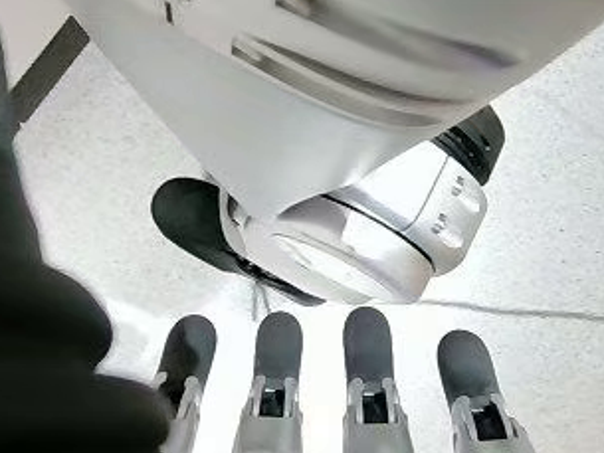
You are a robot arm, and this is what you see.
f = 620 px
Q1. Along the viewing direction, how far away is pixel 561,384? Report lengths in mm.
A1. About 633 mm

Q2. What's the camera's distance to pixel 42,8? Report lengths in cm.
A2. About 49.4 cm

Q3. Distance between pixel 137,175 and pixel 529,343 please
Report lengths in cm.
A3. About 42.0 cm

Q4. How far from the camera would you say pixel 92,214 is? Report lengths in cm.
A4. About 56.4 cm

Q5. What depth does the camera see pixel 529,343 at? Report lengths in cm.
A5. About 63.1 cm

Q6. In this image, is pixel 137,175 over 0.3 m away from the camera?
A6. Yes

